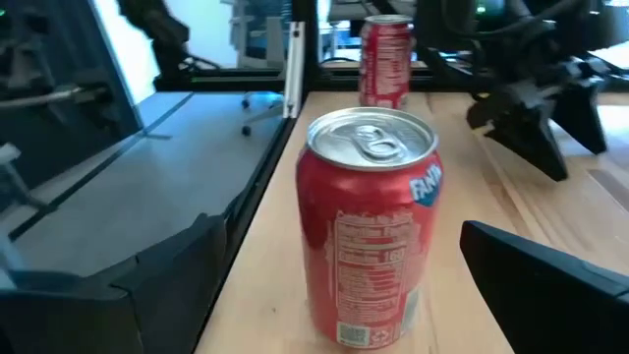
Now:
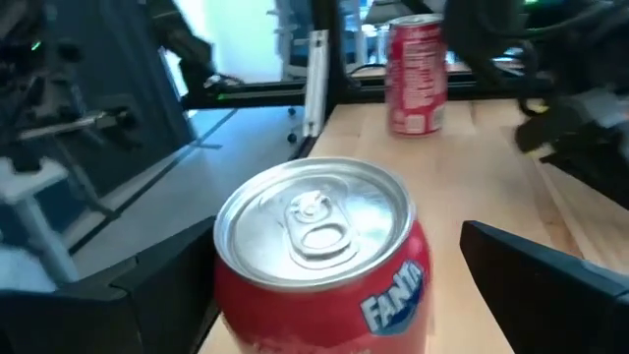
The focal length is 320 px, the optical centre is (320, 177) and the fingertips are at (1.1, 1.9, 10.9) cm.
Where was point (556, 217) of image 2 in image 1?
[496, 179]
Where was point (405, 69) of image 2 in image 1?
[378, 60]
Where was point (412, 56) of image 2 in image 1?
[384, 49]
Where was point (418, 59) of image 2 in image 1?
[389, 52]
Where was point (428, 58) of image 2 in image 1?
[398, 51]
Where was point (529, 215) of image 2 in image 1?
[476, 177]
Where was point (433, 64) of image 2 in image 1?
[402, 57]
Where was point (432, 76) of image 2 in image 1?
[400, 67]
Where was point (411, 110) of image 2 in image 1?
[381, 96]
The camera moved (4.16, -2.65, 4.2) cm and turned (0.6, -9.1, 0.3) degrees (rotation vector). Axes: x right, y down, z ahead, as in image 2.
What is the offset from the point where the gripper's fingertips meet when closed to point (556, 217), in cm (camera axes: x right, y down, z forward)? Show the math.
Match in image 1: (496, 179)
Lens distortion: small
With the camera's turn undone = (496, 179) rotated by (-0.6, 9.1, -0.3) degrees = (569, 182)
Shift in y = 182 − 217 = -35 px
Pixels from centre = 182 − 177 = 5 px
Depth = (focal length × move down − pixels from centre × move ahead) / shift = (320 × (-2.65) − 5 × 4.2) / (-35) = (-848 − 21) / (-35) = -869 / (-35) = 24.8 cm
Right of the camera ≈ 18.6 cm
Down from the camera ≈ 3.2 cm
Offset = (right, down, depth) − fingertips = (18.6, 3.2, 24.8) − (1.1, 1.9, 10.9) = (17.5, 1.3, 13.9) cm
Would the fingertips close on that exact spot? no
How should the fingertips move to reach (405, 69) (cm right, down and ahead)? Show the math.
Match in image 1: (378, 60)
Lens distortion: small
With the camera's turn undone = (378, 60) rotated by (-0.6, 9.1, -0.3) degrees = (432, 58)
Shift in x = 432 − 405 = 27 px
Pixels from centre = 432 − 320 = 112 px
Depth = (focal length × move right − pixels from centre × move ahead) / shift = (320 × 4.16 − 112 × 4.2) / 27 = (1331.2 − 470.4) / 27 = 860.8 / 27 = 31.9 cm
Right of the camera = (x − centre x) × depth / focal length = (405 − 320) × 31.9 / 320 = 8.5 cm
Down from the camera = (y − centre y) × depth / focal length = (69 − 177) × 31.9 / 320 = -10.8 cm
Offset = (right, down, depth) − fingertips = (8.5, -10.8, 31.9) − (1.1, 1.9, 10.9) = (7.4, -12.7, 21.0) cm
Would the fingertips close on that exact spot? no
